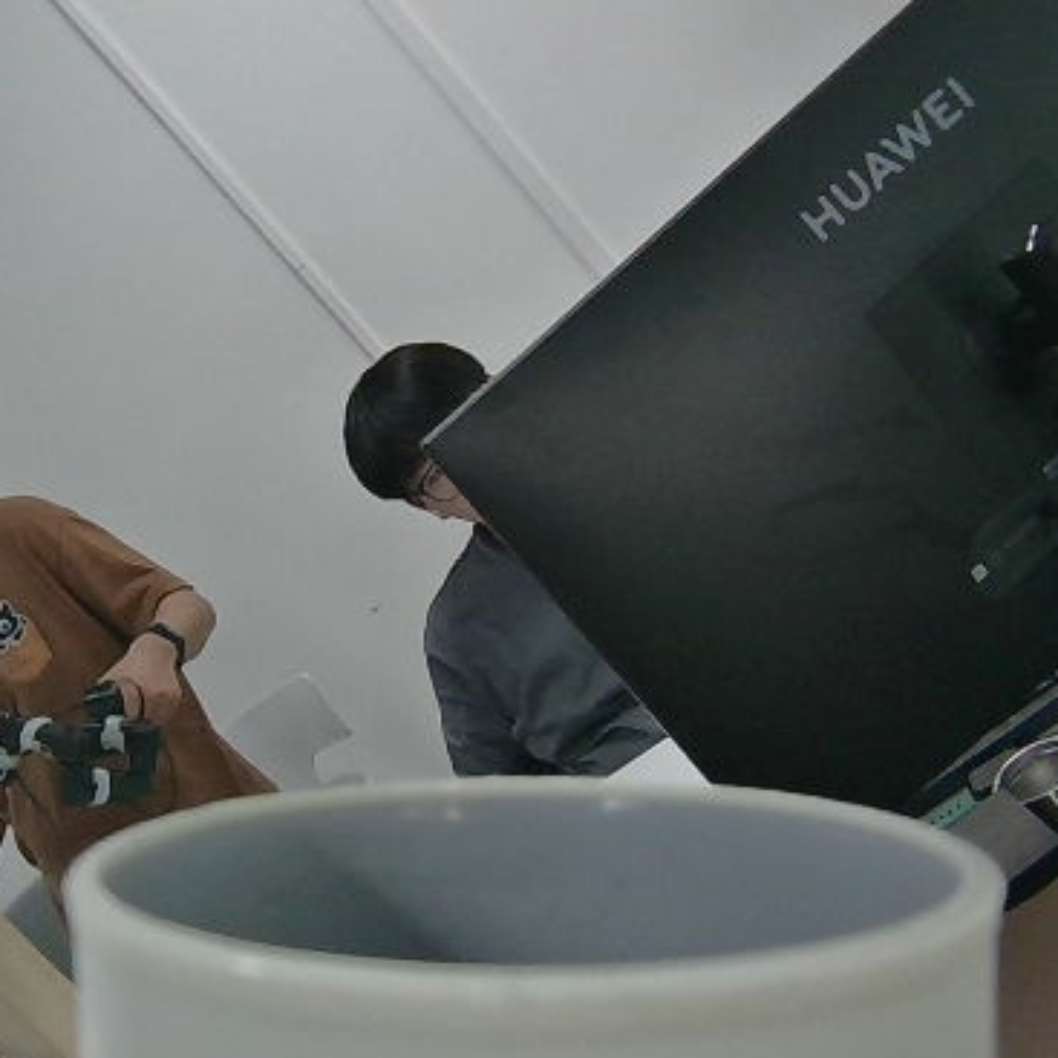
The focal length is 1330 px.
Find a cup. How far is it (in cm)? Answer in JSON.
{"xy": [531, 1053], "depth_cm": 8.9}
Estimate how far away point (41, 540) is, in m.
1.99
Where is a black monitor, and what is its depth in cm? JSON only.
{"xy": [863, 448], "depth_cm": 67.7}
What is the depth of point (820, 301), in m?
0.66
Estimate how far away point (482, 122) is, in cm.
237.4
